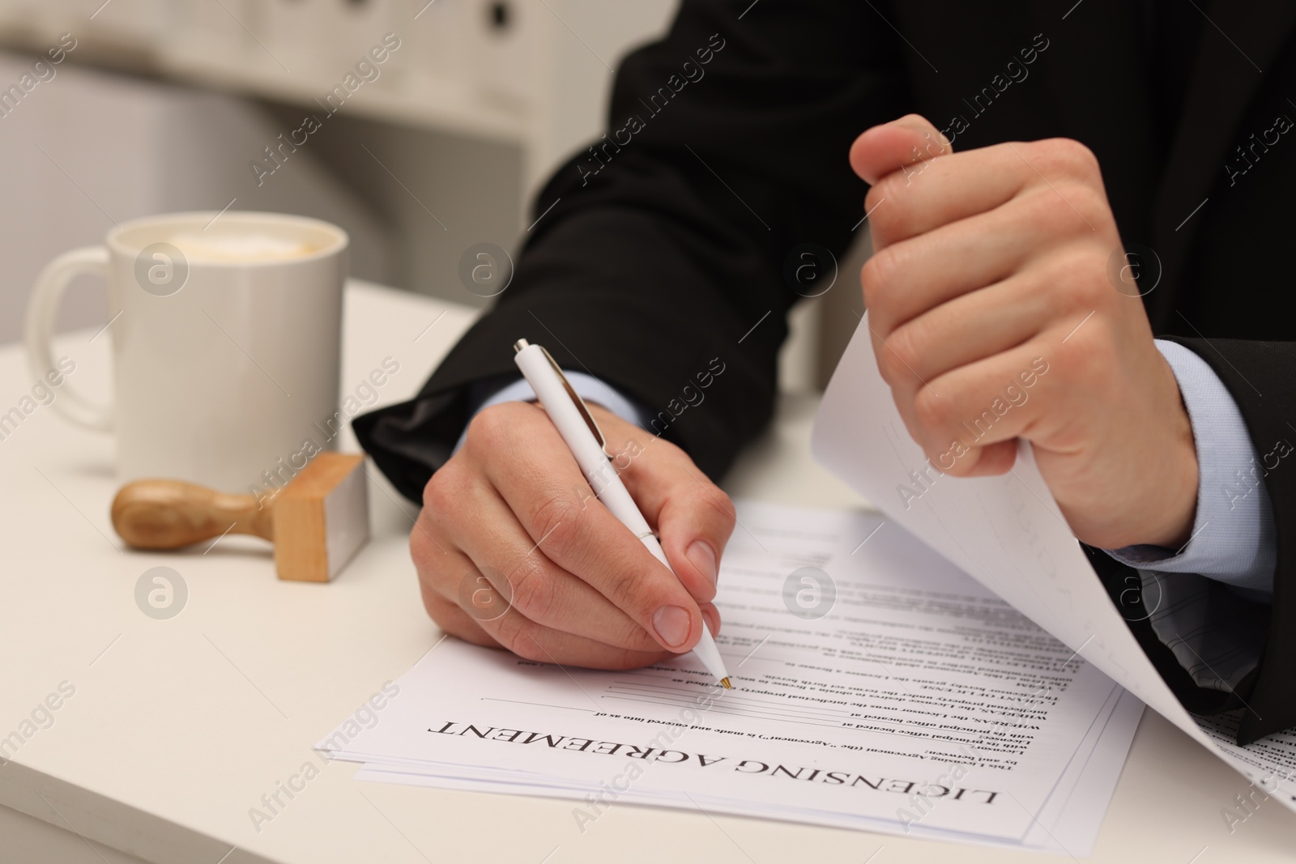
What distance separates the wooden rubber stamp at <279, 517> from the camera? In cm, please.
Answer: 52.7 centimetres.
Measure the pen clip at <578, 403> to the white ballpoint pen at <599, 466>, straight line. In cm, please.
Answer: 2.3 centimetres.
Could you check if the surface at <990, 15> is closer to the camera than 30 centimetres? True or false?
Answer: False.
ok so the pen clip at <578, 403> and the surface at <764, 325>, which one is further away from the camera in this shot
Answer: The surface at <764, 325>.
